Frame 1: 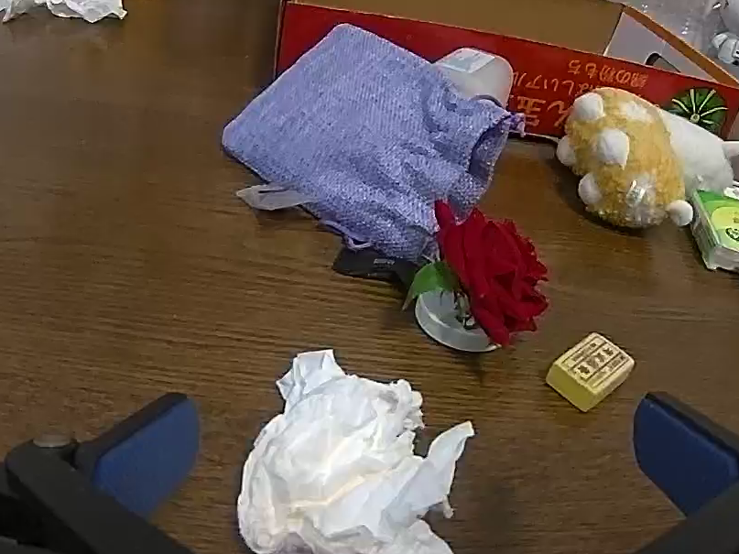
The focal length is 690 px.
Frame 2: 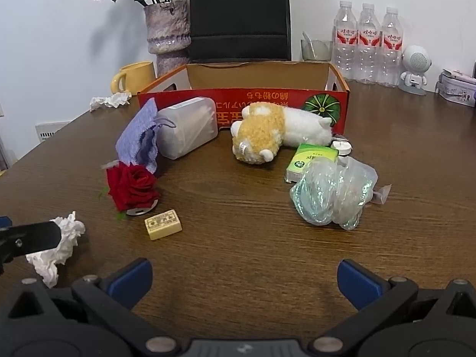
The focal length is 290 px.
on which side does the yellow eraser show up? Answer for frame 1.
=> right
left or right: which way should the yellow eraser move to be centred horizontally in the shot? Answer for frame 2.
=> right
